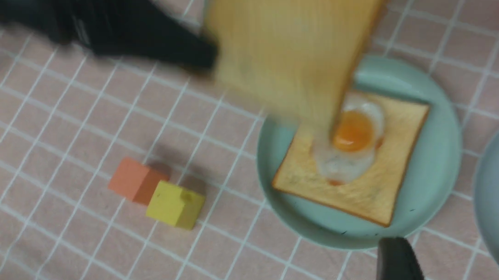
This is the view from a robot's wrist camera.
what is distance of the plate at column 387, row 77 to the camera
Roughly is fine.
about 41 cm

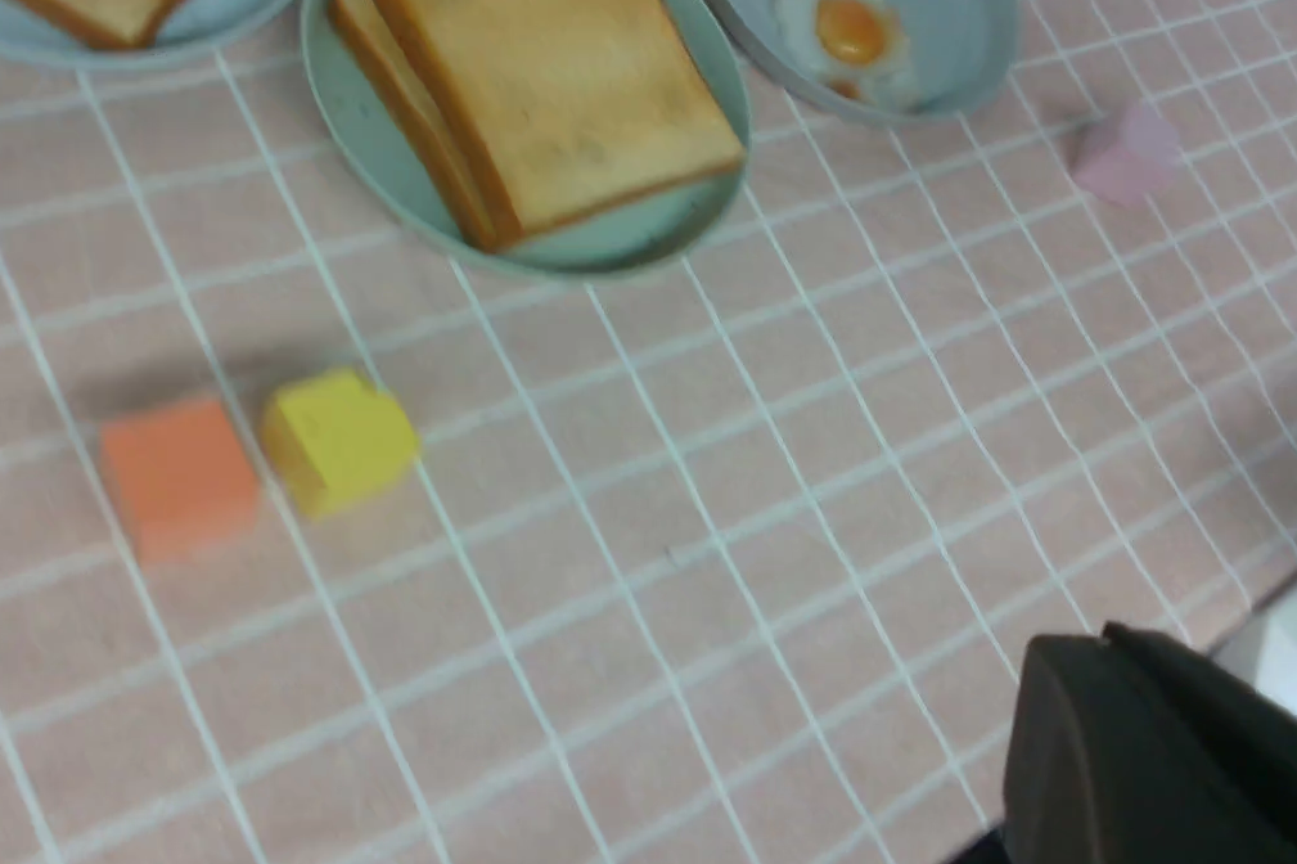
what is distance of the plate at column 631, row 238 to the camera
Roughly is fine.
about 47 cm

